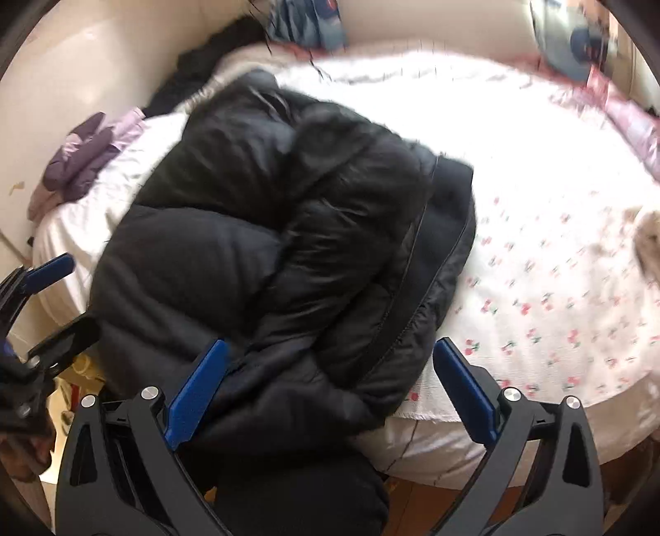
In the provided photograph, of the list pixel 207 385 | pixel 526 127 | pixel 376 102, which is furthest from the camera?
pixel 376 102

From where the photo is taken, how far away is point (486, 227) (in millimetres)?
271

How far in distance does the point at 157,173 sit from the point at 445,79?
722 mm

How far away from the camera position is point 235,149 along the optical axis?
19.3cm

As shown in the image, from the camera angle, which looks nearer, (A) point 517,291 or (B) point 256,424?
(B) point 256,424

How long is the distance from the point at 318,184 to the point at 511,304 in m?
0.229

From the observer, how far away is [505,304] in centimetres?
22.3

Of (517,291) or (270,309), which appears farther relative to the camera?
(517,291)

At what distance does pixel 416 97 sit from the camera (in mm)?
486

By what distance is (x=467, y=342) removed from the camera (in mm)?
208

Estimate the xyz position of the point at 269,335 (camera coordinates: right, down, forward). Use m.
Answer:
(-0.037, 0.040, 0.156)

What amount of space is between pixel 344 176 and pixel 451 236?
13.7 centimetres

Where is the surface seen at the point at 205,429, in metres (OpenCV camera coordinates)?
(-0.077, 0.098, 0.126)

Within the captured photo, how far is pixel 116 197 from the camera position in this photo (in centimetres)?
46.7

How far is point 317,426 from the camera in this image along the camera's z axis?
145 mm

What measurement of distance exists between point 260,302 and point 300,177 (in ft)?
0.307

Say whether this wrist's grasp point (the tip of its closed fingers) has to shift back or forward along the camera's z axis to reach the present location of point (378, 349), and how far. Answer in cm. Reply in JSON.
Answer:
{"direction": "forward", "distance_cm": 4.9}

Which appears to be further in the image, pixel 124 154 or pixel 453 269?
pixel 124 154

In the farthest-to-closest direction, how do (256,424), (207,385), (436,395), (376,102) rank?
1. (376,102)
2. (436,395)
3. (256,424)
4. (207,385)

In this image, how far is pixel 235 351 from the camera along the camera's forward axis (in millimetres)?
153

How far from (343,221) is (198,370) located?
0.409ft

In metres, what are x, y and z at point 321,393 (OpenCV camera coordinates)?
(-0.004, 0.077, 0.151)

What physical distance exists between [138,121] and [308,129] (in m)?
0.927

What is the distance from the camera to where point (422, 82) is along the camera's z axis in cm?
52.0

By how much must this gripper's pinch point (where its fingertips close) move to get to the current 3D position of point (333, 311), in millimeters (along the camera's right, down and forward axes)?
(3, -10, 41)

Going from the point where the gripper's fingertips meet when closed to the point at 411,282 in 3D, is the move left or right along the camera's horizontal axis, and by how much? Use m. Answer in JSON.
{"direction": "right", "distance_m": 0.068}

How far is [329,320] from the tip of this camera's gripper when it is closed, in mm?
43
